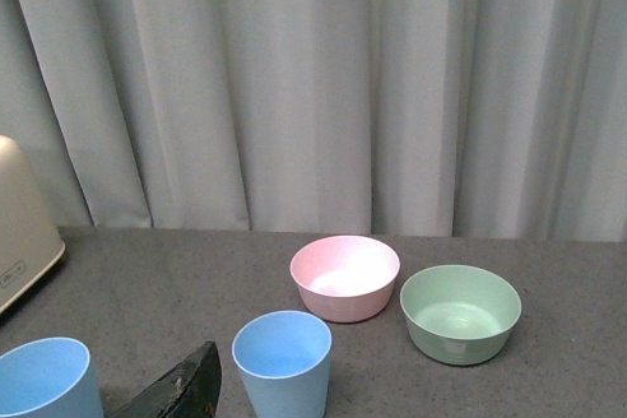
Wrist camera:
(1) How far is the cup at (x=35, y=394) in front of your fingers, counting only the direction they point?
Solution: Estimated 0.201 metres.
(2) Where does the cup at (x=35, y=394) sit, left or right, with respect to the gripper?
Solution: Pretty sure it's left.
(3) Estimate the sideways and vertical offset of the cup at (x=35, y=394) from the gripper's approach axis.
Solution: Move the gripper 0.273 metres to the left and 0.227 metres down.
